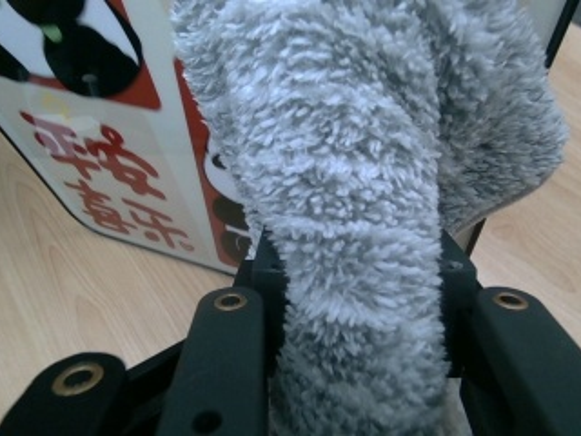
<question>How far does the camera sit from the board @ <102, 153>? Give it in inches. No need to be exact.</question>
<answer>approx. 10 in</answer>
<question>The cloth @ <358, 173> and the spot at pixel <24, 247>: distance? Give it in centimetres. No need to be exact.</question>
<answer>approx. 39 cm</answer>
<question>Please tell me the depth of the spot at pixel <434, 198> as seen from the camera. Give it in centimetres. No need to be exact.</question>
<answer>approx. 8 cm</answer>
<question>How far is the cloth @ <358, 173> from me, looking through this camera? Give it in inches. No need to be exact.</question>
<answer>approx. 3 in</answer>
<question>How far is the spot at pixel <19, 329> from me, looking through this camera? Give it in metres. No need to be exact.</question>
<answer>approx. 0.33 m</answer>
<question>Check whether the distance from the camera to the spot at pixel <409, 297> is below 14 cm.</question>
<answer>yep</answer>
